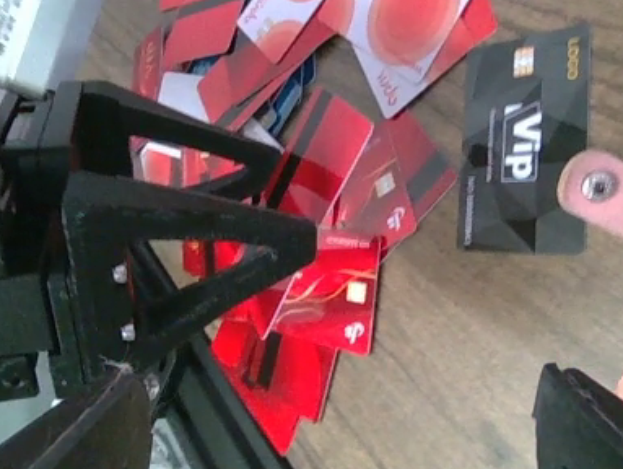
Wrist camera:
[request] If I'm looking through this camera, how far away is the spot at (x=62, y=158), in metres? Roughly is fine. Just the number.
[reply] 0.19
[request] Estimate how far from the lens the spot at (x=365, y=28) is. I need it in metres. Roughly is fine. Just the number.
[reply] 0.30
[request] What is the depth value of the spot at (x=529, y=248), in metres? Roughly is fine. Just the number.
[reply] 0.23
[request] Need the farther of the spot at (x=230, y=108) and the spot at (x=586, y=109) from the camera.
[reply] spot at (x=230, y=108)
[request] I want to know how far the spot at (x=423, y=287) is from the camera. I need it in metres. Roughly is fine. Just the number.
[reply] 0.27
